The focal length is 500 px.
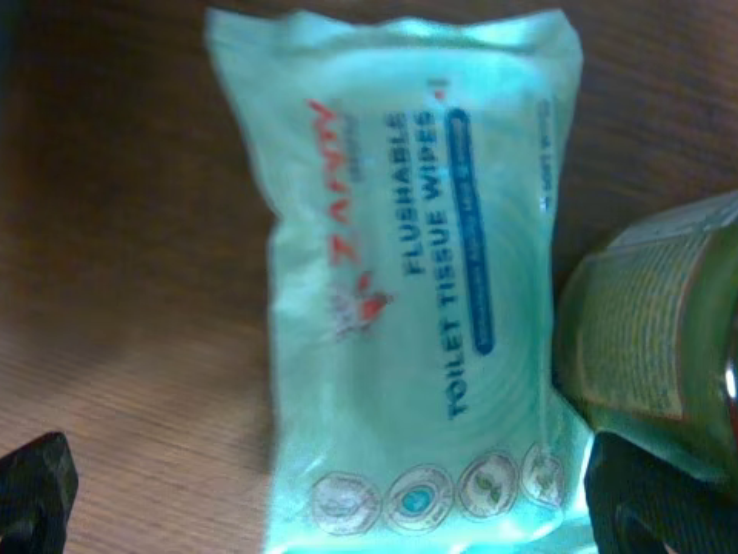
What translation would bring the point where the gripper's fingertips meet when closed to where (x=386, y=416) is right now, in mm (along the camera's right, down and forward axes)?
(11, -8, 2)

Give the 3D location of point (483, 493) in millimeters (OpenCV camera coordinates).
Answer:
(23, 44, 102)

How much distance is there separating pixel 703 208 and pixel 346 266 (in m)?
0.07

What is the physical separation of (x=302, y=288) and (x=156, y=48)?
8.2 cm

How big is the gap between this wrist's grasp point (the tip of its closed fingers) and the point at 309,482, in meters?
0.008

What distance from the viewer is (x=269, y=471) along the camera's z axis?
0.12 metres

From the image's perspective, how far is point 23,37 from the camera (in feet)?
0.41

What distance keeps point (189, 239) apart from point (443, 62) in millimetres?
74

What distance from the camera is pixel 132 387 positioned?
0.403ft

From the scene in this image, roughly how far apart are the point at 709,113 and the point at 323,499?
0.465ft

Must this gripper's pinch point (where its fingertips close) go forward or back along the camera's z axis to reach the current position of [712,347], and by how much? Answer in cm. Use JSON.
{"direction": "back", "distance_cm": 2.0}

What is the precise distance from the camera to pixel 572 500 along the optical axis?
110mm

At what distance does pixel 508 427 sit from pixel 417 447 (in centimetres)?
1.9

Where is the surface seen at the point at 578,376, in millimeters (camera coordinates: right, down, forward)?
(44, 21, 109)

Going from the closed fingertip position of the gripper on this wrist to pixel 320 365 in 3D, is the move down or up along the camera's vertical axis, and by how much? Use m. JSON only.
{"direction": "up", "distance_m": 0.017}

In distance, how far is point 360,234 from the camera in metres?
0.10

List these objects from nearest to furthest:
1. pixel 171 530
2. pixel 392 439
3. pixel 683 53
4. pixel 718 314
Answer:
pixel 718 314, pixel 392 439, pixel 171 530, pixel 683 53

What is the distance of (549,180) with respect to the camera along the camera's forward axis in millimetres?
108

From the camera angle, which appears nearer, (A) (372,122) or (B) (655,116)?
(A) (372,122)

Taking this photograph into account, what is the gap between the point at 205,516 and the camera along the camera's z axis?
12.3 centimetres

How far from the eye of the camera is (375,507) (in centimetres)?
9.8

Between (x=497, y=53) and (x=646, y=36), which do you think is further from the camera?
(x=646, y=36)

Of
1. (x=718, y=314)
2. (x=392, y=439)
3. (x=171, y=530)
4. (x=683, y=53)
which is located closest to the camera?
(x=718, y=314)

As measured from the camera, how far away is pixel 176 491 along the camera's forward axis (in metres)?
0.12

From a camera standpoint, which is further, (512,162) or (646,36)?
(646,36)

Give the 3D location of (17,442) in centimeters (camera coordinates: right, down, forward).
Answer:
(-8.9, 4.2, 11.9)

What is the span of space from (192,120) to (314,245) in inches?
2.29
